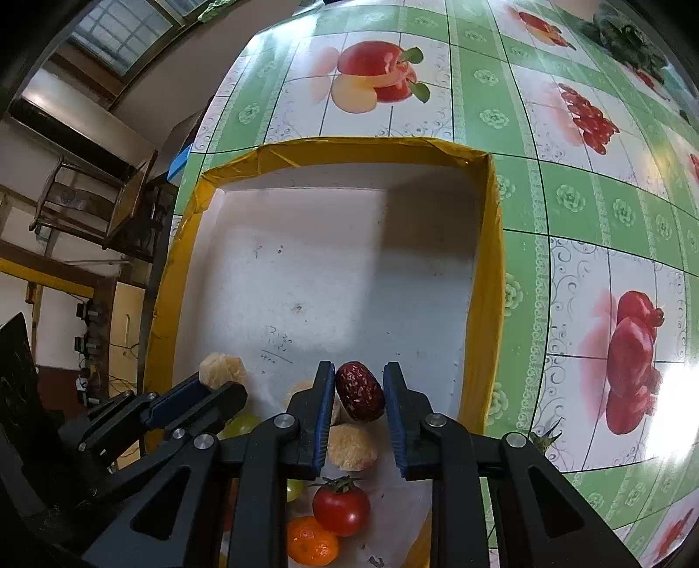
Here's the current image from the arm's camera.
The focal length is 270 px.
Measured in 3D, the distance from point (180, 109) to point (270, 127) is 150.6 centimetres.
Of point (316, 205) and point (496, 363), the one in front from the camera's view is point (496, 363).
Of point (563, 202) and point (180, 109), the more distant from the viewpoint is point (180, 109).
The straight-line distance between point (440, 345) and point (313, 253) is 8.8 centimetres.
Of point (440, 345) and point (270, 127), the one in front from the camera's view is point (440, 345).
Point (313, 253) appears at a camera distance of 15.5 centimetres.
